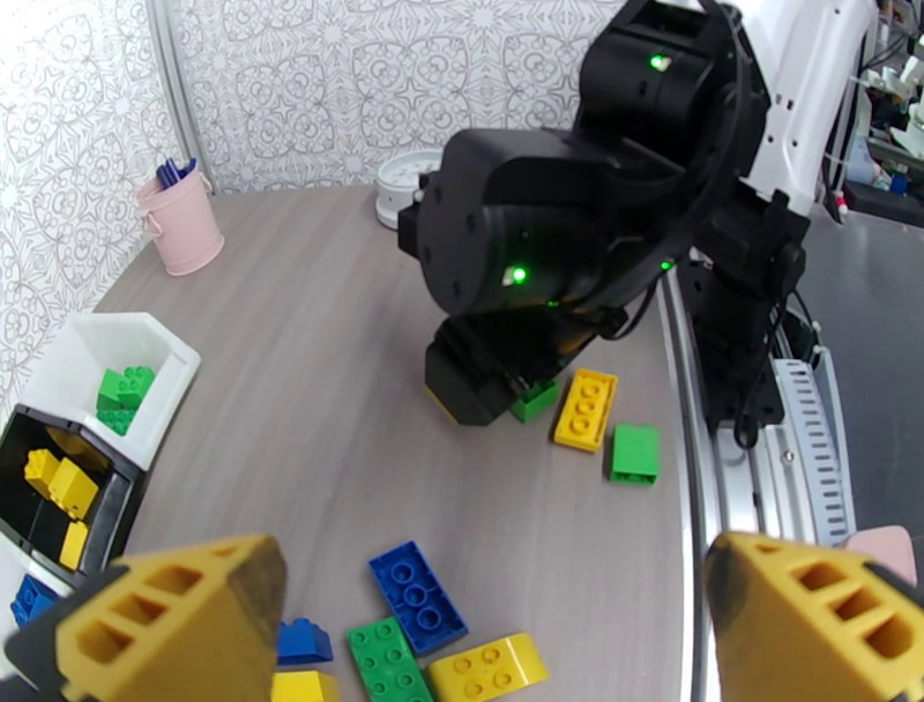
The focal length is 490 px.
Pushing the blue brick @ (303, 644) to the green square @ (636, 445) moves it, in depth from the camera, farther
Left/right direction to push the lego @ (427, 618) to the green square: right.
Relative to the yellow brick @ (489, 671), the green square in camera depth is farther.
